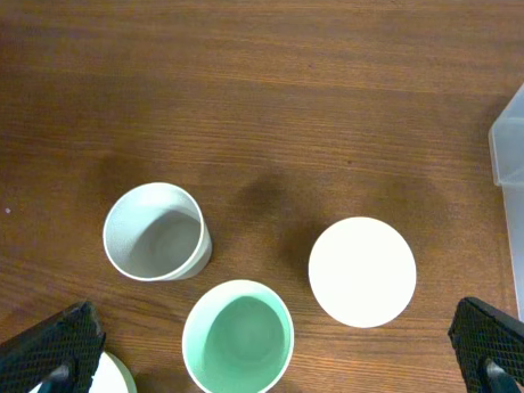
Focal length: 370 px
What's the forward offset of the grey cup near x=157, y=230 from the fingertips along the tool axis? 23.2 centimeters
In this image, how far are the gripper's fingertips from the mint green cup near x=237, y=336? 25.7 centimeters
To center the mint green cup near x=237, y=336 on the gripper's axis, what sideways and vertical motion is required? left: 3.7 centimeters, down: 19.1 centimeters
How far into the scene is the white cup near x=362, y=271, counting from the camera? 26.5 centimeters
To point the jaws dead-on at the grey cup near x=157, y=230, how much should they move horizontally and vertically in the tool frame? left: 11.8 centimeters, down: 12.1 centimeters
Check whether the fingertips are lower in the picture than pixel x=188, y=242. yes
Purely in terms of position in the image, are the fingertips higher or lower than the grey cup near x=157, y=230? lower
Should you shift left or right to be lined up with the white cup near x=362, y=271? right
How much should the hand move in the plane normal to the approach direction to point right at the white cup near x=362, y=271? right: 6.0 centimeters, down: 9.8 centimeters
